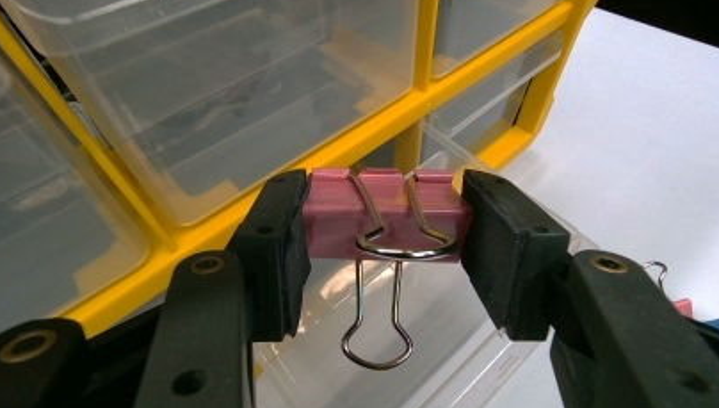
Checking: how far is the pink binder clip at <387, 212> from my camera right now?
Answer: 0.087m
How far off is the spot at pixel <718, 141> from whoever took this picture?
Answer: 0.312m
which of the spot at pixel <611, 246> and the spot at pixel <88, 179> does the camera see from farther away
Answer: the spot at pixel <611, 246>
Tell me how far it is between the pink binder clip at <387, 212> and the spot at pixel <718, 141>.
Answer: 0.367m
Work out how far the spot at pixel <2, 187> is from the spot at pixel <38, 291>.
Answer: 0.036m
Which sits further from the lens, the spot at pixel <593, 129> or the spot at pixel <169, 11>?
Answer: the spot at pixel <593, 129>
